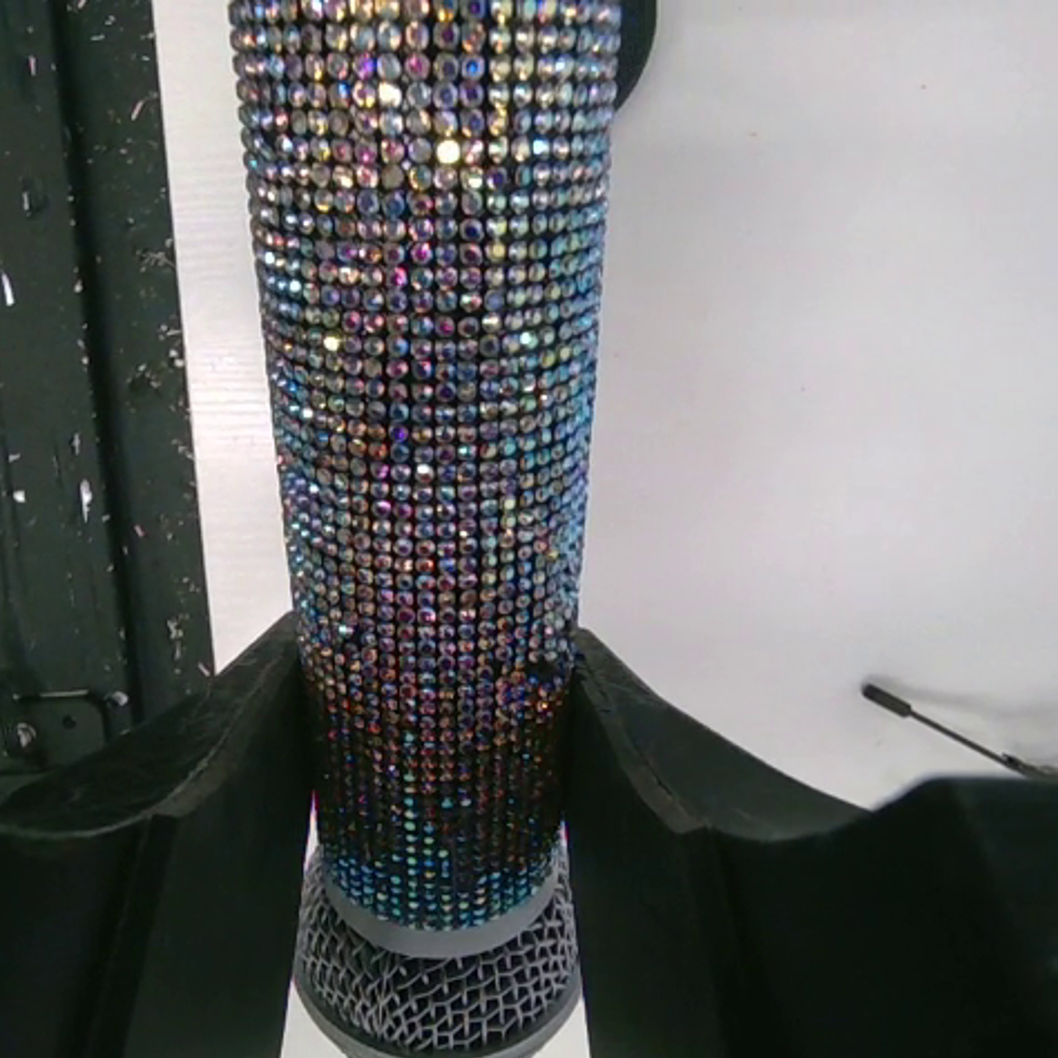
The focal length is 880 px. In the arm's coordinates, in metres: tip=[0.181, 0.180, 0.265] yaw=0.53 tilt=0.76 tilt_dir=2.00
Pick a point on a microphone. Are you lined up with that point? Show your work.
Microphone: pixel (425, 135)
Going straight down, the gripper lands at: (439, 640)
Offset right in the picture ≈ -0.007 m
Offset up in the picture ≈ 0.060 m
Picture right, in the arm's axes = (cos(yaw), sin(yaw)) = (cos(0.53), sin(0.53)) = (0.863, 0.506)
Picture up, in the arm's axes = (-sin(yaw), cos(yaw)) = (-0.506, 0.863)
Move = offset right * picture right + offset up * picture up = -0.007 * (0.863, 0.506) + 0.060 * (-0.506, 0.863) = (-0.036, 0.048) m
New position = tip + move = (0.181, 0.180) + (-0.036, 0.048) = (0.145, 0.228) m
Length of the move = sqrt((-0.036)^2 + 0.048^2) = 0.060 m
Lined up (within 0.02 m)? 0.060 >= 0.02, so no
